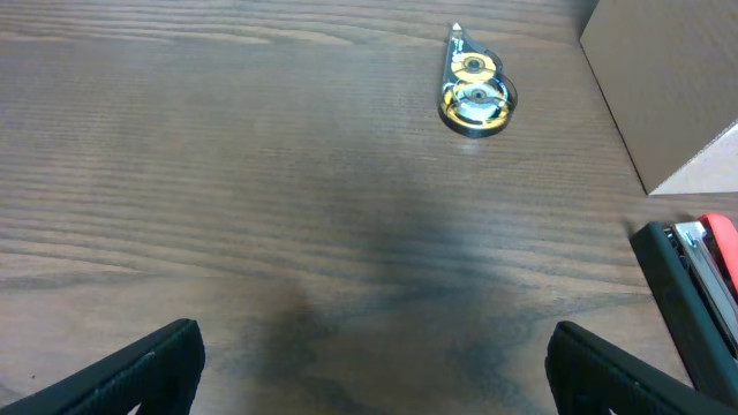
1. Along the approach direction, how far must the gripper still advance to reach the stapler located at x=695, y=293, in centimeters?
Around 6.1 centimeters to go.
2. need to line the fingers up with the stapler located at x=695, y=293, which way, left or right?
Right, no doubt.
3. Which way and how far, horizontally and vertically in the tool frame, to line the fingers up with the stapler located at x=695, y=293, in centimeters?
Shift 14.4 centimeters to the right and 3.4 centimeters down.
